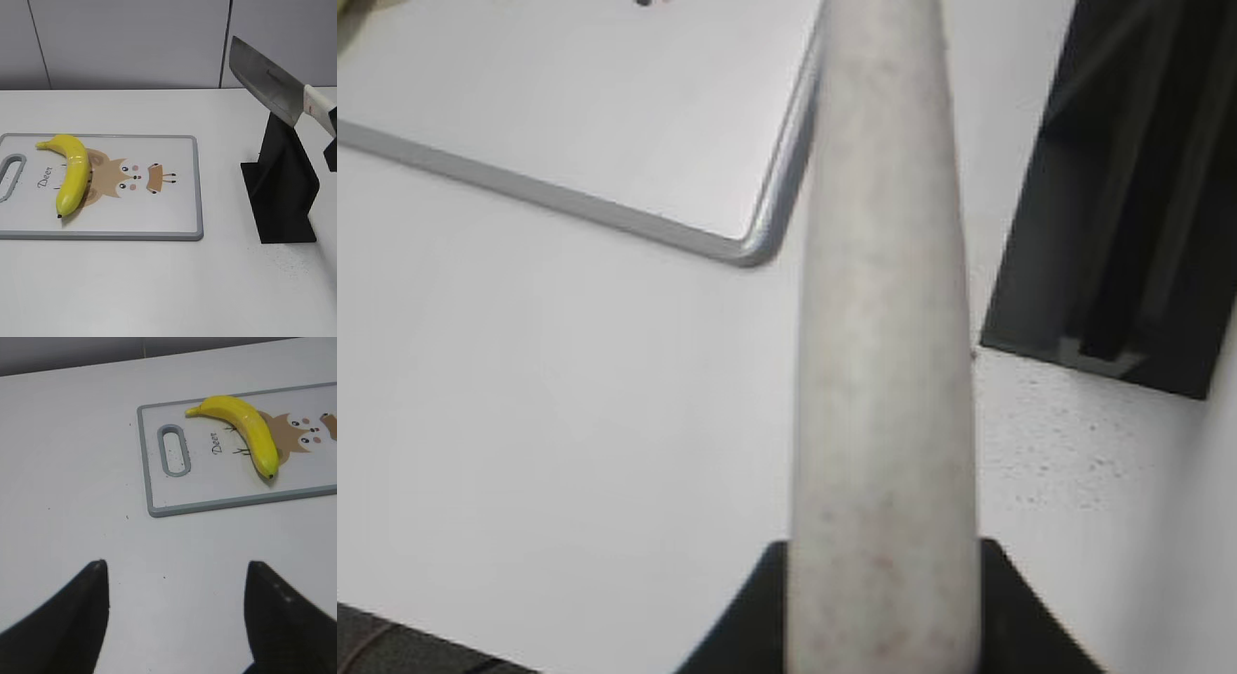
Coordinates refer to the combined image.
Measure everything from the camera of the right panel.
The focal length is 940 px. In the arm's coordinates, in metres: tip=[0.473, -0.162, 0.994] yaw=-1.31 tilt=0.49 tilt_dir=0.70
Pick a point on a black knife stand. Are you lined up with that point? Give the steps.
Black knife stand: at (1153, 183)
Spot straight below the gripper: (887, 611)
Gap right in the picture ≈ 0.040 m
Gap up in the picture ≈ 0.077 m
Picture right, in the arm's axes = (cos(yaw), sin(yaw)) = (cos(-1.31), sin(-1.31)) = (0.258, -0.966)
Picture up, in the arm's axes = (-sin(yaw), cos(yaw)) = (0.966, 0.258)
Move = gap right * picture right + gap up * picture up = 0.040 * (0.258, -0.966) + 0.077 * (0.966, 0.258) = (0.085, -0.019) m
Goal = tip + move = (0.473, -0.162) + (0.085, -0.019) = (0.558, -0.181) m
Distance to move = sqrt(0.085^2 + (-0.019)^2) = 0.087 m
Lined up (within 0.02 m)? 0.087 >= 0.02, so no
